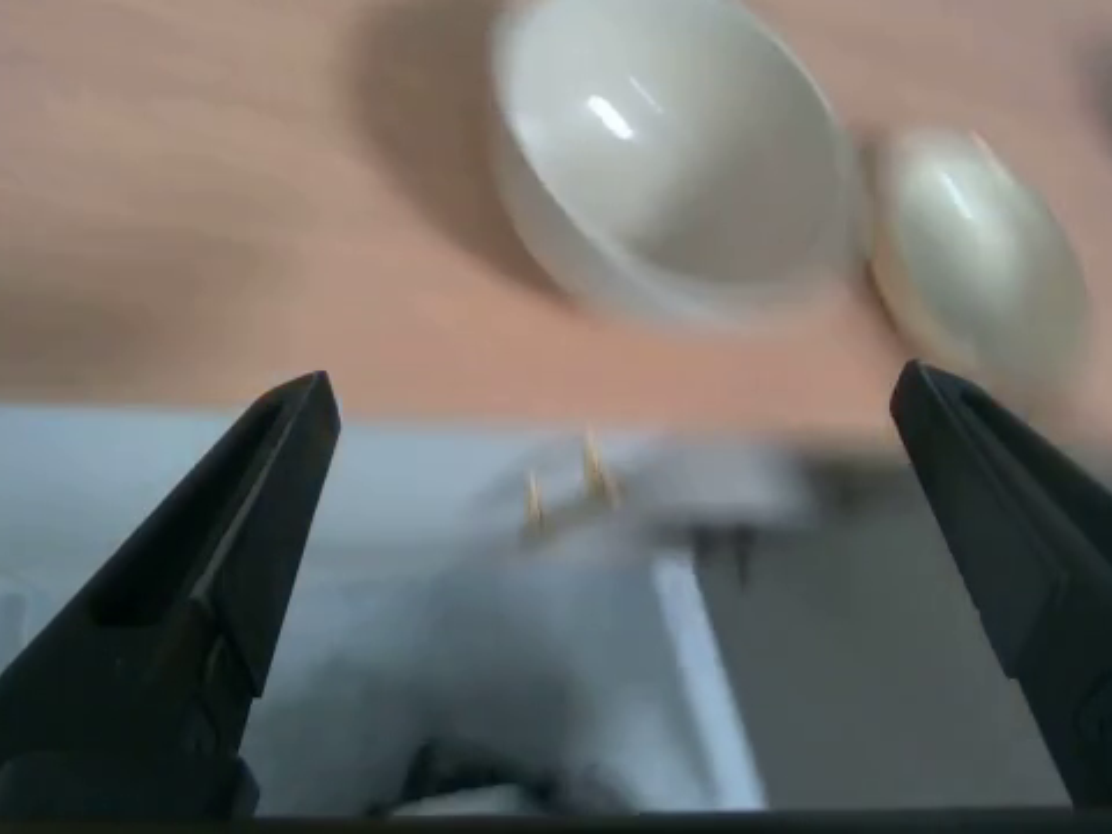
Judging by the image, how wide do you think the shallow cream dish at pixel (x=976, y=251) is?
5.3 inches.

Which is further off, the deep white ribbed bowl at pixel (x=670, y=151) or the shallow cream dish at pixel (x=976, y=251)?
The shallow cream dish.

